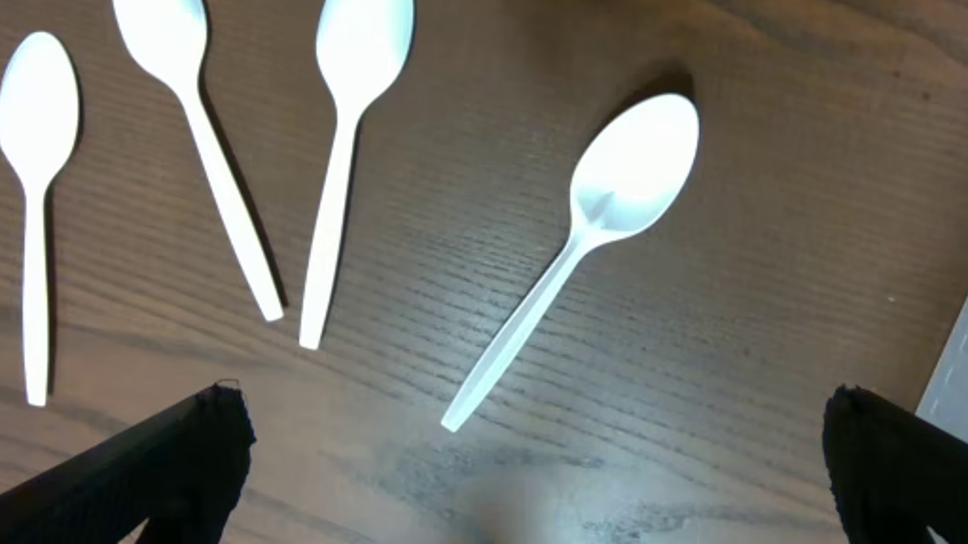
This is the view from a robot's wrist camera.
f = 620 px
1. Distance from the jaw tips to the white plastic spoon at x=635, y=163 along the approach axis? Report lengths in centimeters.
14.1 cm forward.
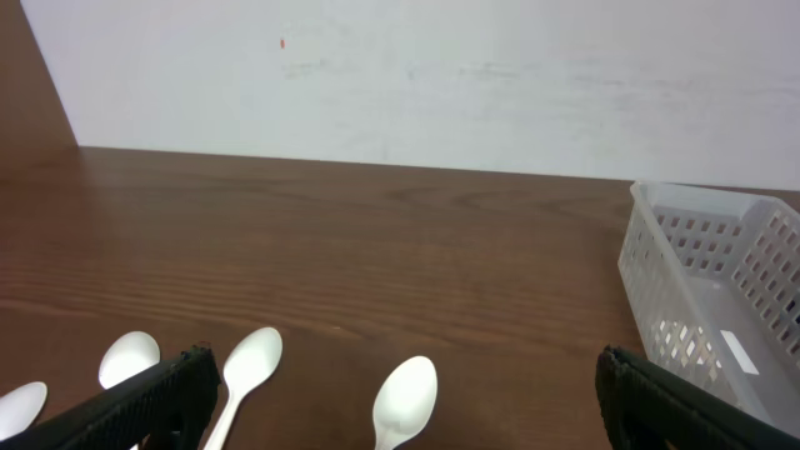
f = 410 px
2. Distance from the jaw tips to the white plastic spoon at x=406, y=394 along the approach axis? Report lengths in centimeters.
12.1 cm forward.
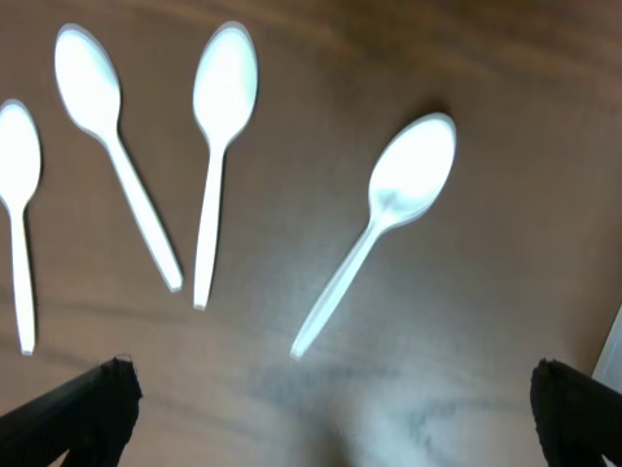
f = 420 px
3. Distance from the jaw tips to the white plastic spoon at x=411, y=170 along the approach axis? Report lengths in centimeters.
15.2 cm forward.
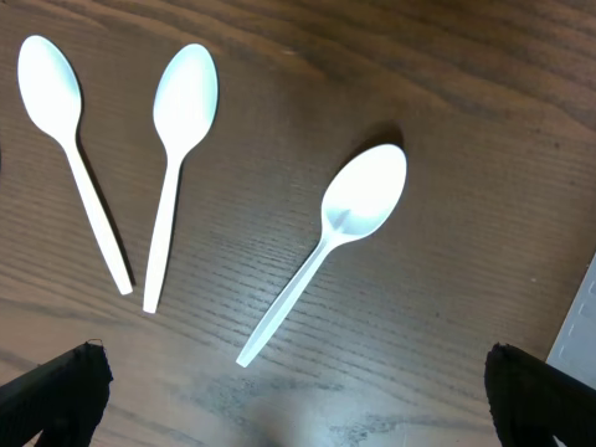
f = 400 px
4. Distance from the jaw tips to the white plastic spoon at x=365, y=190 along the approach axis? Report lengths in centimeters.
14.1 cm forward.
